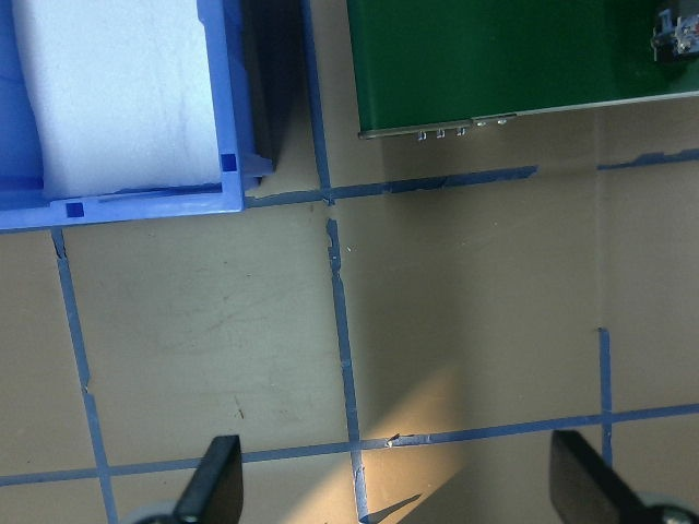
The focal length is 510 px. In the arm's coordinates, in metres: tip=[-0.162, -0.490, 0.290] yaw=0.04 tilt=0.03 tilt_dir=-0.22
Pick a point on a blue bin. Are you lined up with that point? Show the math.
Blue bin: pixel (25, 210)
Going straight down, the gripper lands at: (360, 288)
Gap right in the picture: about -0.204 m
Gap up in the picture: about 0.076 m
Picture right, in the arm's axes = (cos(yaw), sin(yaw)) = (cos(0.04), sin(0.04)) = (0.999, 0.040)
Picture up, in the arm's axes = (-sin(yaw), cos(yaw)) = (-0.040, 0.999)
Move = gap right * picture right + gap up * picture up = -0.204 * (0.999, 0.040) + 0.076 * (-0.040, 0.999) = (-0.207, 0.068) m
Goal = tip + move = (-0.162, -0.490) + (-0.207, 0.068) = (-0.369, -0.422) m
Length of the move = sqrt((-0.207)^2 + 0.068^2) = 0.218 m
Lined up (within 0.02 m)? 0.218 >= 0.02, so no
